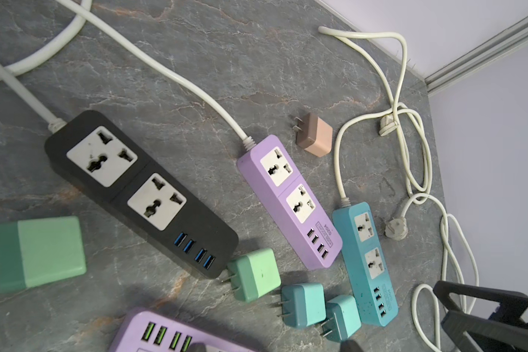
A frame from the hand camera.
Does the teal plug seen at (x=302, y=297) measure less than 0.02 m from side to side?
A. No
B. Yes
A
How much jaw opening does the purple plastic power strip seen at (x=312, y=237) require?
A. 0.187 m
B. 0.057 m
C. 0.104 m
B
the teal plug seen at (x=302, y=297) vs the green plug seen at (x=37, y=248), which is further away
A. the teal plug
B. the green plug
A
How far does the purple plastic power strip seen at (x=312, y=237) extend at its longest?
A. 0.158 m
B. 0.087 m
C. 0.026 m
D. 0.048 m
A
